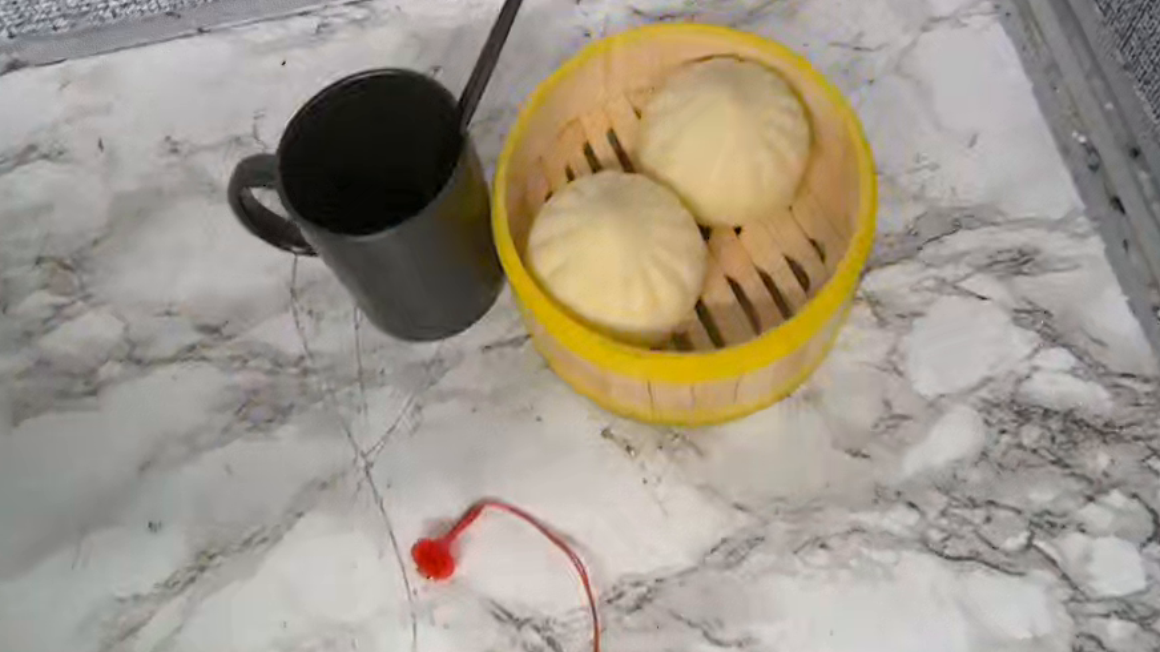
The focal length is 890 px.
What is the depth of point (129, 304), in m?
0.472
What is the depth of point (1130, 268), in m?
0.417
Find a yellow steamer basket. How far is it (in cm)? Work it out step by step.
Position in the image: (684, 383)
Edges: (499, 161), (859, 284)
Span in pixels = √((859 − 499)² + (284 − 161)²) = 380 px
Real span ≈ 16.3 cm
Depth = focal length × real span ÷ span in pixels = 890 × 16.3 ÷ 380 = 38.2 cm
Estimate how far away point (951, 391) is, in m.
0.393
